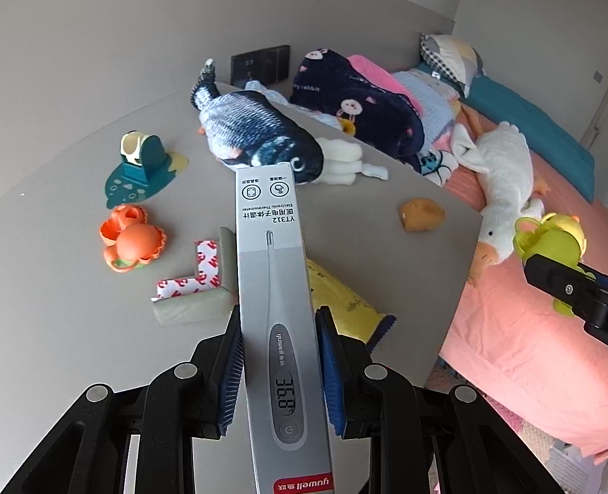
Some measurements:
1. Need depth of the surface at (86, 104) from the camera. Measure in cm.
28.8 centimeters
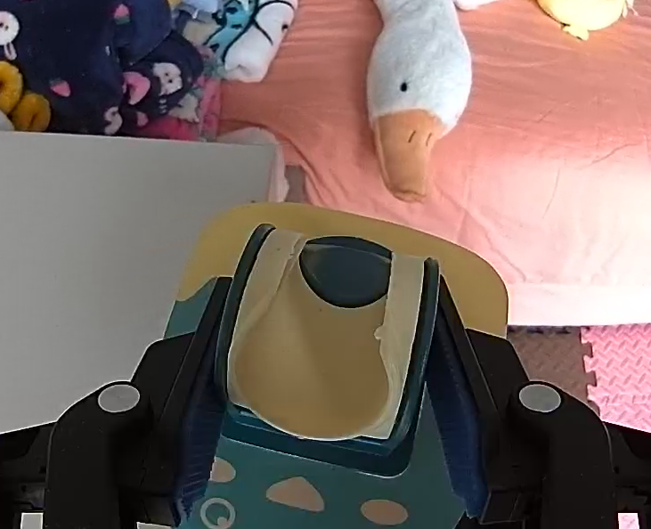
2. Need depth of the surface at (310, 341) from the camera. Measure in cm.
10.3 centimeters
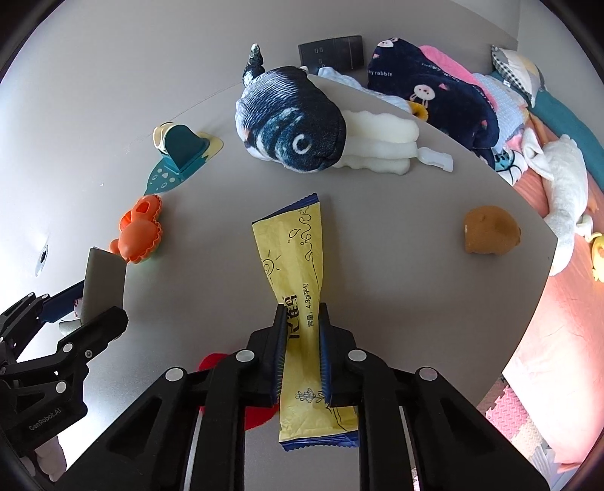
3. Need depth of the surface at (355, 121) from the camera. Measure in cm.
15.9 centimeters
